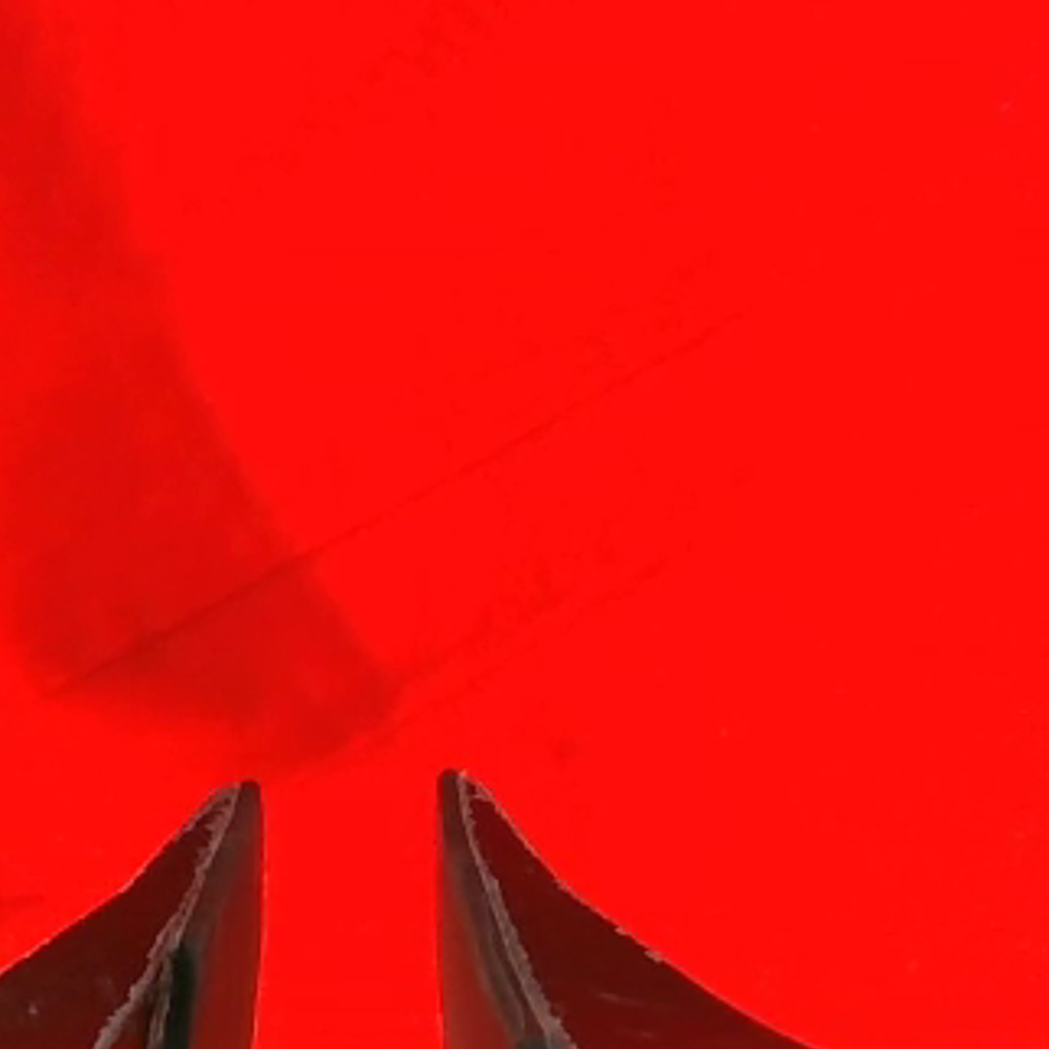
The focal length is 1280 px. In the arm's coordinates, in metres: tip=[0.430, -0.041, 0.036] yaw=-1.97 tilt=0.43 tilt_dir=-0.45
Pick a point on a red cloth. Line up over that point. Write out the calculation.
Red cloth: at (601, 353)
Spot straight below the gripper: (341, 718)
Offset right in the picture ~ 0.031 m
Offset up in the picture ~ 0.048 m
Picture right, in the arm's axes = (cos(yaw), sin(yaw)) = (cos(-1.97), sin(-1.97)) = (-0.389, -0.921)
Picture up, in the arm's axes = (-sin(yaw), cos(yaw)) = (0.921, -0.389)
Move = offset right * picture right + offset up * picture up = 0.031 * (-0.389, -0.921) + 0.048 * (0.921, -0.389) = (0.032, -0.047) m
Goal = tip + move = (0.430, -0.041) + (0.032, -0.047) = (0.462, -0.088) m
Length of the move = sqrt(0.032**2 + (-0.047)**2) = 0.057 m
Lined up to begin with (within 0.02 m)? 0.057 >= 0.02, so no
